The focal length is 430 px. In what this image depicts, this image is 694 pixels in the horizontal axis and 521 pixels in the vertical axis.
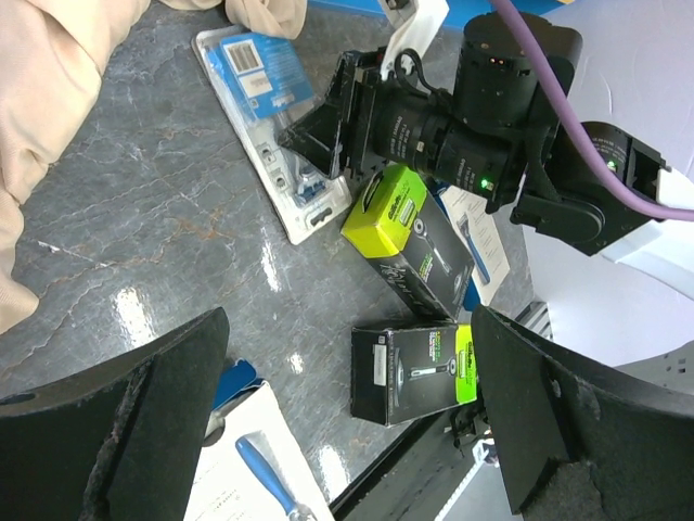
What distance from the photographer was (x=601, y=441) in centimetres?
7.0

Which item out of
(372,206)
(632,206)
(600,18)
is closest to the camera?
(632,206)

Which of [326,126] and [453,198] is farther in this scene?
[453,198]

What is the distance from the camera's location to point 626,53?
66.1 cm

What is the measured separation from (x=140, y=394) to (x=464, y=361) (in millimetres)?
496

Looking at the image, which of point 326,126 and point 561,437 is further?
point 326,126

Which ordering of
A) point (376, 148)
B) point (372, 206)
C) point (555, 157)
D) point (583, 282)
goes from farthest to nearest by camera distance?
point (583, 282)
point (372, 206)
point (376, 148)
point (555, 157)

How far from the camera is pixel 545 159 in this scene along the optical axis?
28.1 cm

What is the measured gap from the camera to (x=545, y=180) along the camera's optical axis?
27.2cm

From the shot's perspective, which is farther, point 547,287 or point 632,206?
point 547,287

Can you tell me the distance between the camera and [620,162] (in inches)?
10.83

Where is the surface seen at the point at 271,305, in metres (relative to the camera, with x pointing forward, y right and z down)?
(0.394, -0.075, 0.040)

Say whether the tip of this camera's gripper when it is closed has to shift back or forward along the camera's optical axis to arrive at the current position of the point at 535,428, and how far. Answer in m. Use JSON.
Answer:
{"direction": "back", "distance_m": 0.053}

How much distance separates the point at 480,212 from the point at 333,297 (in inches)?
11.71

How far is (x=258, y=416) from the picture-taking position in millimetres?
341

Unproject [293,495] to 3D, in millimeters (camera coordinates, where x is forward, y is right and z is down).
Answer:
(360, -51, 199)

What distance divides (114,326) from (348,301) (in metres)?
0.235

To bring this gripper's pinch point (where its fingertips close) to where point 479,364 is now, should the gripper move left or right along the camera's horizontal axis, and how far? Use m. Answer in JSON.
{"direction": "right", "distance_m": 0.043}

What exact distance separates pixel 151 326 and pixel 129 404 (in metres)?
0.256

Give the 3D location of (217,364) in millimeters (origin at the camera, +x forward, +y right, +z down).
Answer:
(138, -44, 33)

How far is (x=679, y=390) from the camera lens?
0.387m

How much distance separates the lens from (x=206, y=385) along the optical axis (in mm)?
127

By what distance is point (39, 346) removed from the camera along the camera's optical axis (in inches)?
10.47

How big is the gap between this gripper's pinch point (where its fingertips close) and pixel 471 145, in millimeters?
196

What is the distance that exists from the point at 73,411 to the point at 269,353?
1.081ft

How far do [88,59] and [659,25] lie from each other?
2.476 ft

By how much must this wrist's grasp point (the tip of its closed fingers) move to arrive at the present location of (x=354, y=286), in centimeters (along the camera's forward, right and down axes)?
(32.4, 0.3, 0.8)
